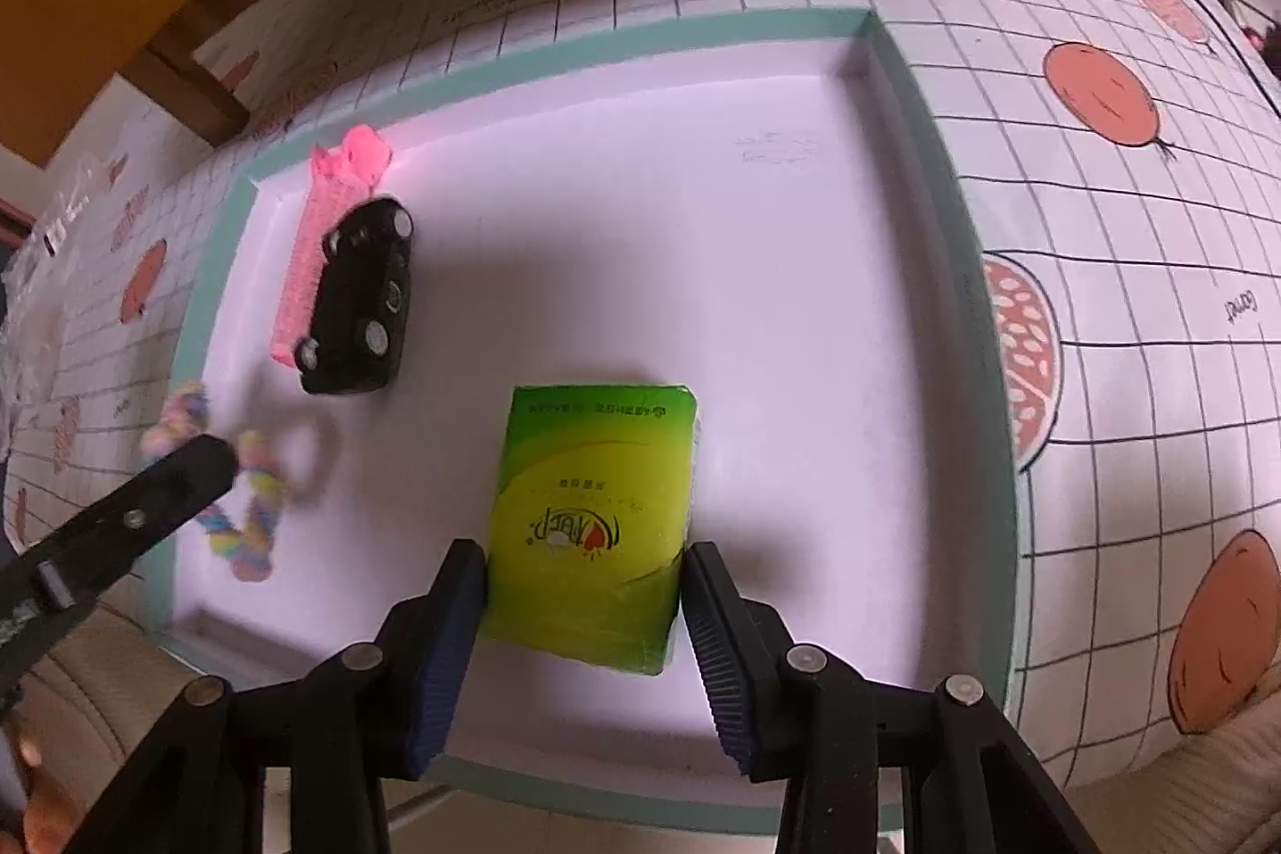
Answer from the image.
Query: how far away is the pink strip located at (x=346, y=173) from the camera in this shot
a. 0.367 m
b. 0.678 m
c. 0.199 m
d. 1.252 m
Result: c.
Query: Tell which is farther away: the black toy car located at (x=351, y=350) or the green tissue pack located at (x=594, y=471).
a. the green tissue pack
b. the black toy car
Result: b.
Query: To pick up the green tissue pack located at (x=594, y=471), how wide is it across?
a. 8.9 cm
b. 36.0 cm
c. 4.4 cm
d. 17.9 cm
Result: c.
